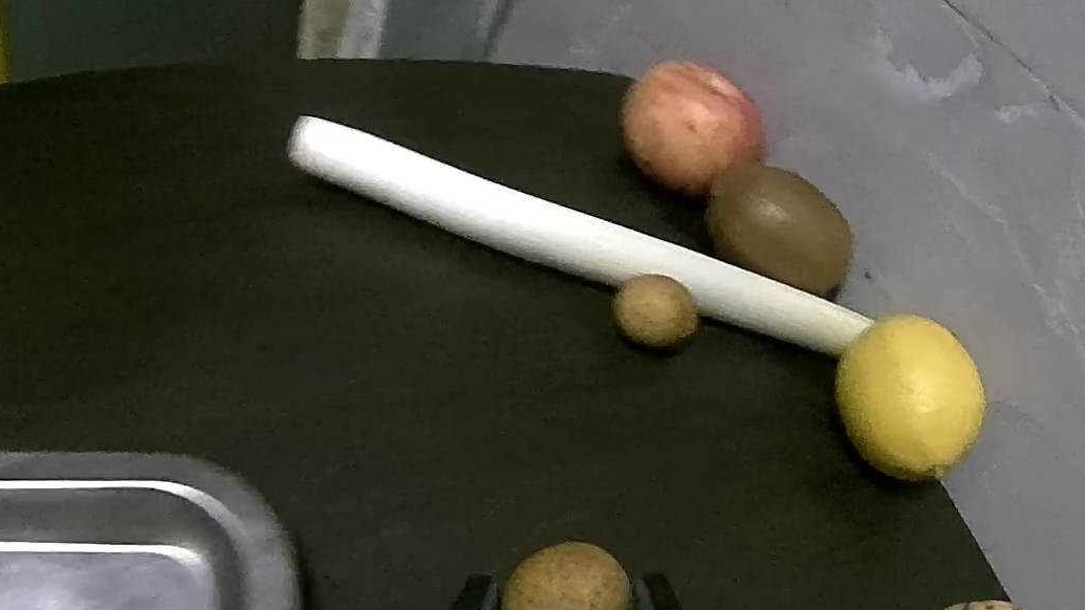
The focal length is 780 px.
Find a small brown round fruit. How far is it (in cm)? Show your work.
Position in the image: (653, 308)
Opposite edges: (612, 312), (696, 312)
Span in the image = 696 − 612 = 84 px
Physical span ≈ 3.0 cm
Distance = focal length × physical span / span in the image = 780 × 3.0 / 84 = 27.9 cm
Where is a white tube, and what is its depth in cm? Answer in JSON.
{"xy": [491, 213], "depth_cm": 27.6}
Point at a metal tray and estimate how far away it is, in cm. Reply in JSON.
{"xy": [1, 587], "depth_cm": 15.7}
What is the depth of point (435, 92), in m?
0.353
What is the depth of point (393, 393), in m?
0.237
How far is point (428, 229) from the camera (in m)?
0.287
